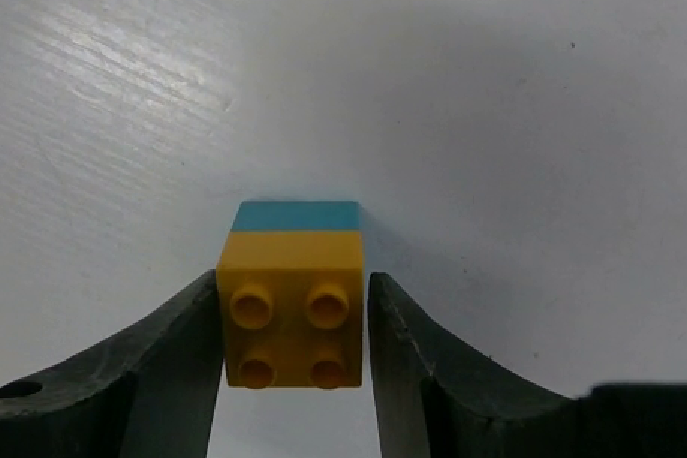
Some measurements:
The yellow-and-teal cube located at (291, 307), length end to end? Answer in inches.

It's 1.9 in long.

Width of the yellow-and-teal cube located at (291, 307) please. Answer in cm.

3.2 cm

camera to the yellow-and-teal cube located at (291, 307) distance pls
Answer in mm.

131 mm.

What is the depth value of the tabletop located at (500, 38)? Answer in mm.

141 mm.

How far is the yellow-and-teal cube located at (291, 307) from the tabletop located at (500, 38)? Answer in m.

It's about 0.081 m.

